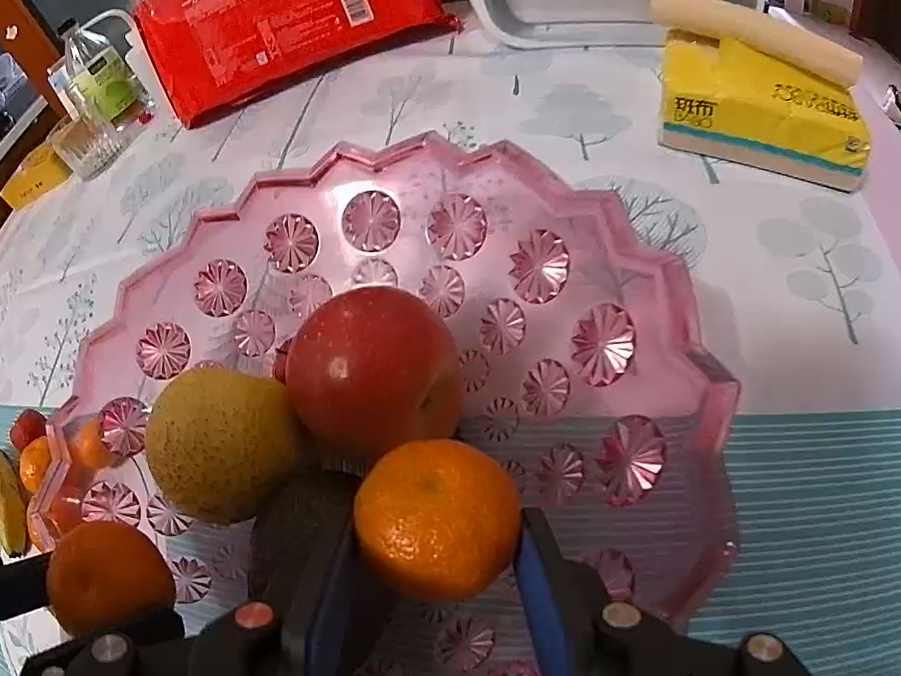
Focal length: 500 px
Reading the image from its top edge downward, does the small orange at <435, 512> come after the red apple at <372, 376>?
yes
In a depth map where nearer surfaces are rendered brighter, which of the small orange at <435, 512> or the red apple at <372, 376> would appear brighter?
the small orange
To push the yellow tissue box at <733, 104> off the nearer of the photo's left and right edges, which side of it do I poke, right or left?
left
